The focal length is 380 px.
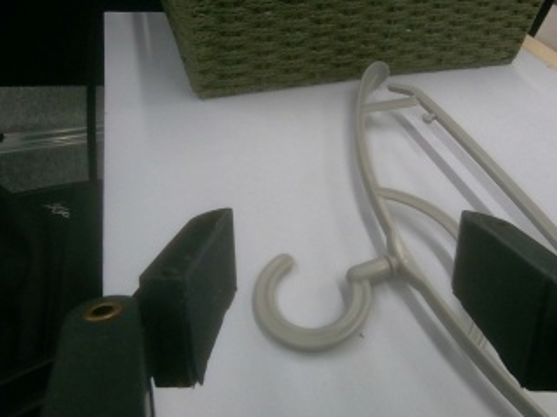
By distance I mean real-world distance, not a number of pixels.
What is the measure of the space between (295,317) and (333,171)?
0.125m

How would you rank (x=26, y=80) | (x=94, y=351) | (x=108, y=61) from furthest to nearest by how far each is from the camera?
(x=26, y=80) → (x=108, y=61) → (x=94, y=351)

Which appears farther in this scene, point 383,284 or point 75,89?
point 75,89

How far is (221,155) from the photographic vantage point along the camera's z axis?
295 millimetres

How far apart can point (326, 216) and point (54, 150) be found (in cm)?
124.2

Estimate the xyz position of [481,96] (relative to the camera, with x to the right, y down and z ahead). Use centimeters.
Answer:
(21.3, -11.8, 37.9)

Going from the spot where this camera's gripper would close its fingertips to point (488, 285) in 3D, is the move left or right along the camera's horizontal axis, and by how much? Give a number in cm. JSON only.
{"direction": "right", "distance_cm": 3.0}

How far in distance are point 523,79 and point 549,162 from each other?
155 mm

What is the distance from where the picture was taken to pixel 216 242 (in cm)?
8.6

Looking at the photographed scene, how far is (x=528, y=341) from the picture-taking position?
7.0cm

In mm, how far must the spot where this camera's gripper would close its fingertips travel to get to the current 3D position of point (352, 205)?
159

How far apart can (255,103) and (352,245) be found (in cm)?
17.2

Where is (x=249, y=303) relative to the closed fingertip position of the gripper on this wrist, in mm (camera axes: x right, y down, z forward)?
(-34, 47, 103)

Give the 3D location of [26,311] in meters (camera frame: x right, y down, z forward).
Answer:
(-0.163, 0.067, 0.260)

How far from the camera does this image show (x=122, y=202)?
0.261 m

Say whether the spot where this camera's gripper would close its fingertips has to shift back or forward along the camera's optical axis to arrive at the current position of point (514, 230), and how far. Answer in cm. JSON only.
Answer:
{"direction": "back", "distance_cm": 2.7}

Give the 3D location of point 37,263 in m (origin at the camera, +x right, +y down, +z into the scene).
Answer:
(-0.171, 0.039, 0.285)

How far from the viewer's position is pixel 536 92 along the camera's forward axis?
38.9cm

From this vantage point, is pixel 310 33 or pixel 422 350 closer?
pixel 422 350

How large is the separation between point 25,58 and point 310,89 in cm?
123.2

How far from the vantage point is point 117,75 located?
0.364m

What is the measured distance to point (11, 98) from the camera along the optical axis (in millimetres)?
1411

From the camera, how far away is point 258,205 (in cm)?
26.2

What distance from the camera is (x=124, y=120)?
0.319 m

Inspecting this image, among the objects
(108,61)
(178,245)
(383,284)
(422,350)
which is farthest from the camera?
(108,61)

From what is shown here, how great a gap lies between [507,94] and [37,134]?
53.96 inches

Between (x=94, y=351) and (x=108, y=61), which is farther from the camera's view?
(x=108, y=61)
